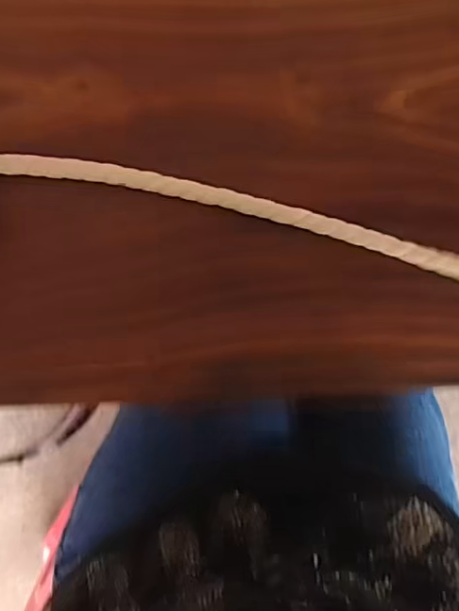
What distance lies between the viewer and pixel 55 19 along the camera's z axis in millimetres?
353

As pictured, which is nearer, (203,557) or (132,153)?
(132,153)

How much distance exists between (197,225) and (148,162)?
0.05 m

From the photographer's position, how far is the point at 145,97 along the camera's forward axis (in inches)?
13.72

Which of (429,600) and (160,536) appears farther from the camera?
(160,536)

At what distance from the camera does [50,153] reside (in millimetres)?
339

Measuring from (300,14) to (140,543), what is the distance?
1.244ft

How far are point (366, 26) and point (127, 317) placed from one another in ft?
0.74

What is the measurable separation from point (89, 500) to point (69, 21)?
0.37 meters

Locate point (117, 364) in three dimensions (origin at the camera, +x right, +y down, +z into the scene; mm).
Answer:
(-64, 34, 339)

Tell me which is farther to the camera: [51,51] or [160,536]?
[160,536]

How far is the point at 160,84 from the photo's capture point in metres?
0.35

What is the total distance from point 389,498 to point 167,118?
0.29 meters

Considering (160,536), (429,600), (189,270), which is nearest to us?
(189,270)

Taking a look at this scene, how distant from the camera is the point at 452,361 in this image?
345 mm

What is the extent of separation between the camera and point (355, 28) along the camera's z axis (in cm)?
35.6

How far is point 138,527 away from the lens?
0.44 metres

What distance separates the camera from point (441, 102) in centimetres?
35.8

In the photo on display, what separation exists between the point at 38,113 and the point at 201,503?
0.950ft

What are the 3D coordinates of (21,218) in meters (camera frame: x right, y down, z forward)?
(-0.118, -0.049, 0.337)

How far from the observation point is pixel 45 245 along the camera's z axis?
0.34 m

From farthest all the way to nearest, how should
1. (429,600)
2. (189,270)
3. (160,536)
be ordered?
(160,536), (429,600), (189,270)

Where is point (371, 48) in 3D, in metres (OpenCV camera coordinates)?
(0.086, -0.155, 0.355)
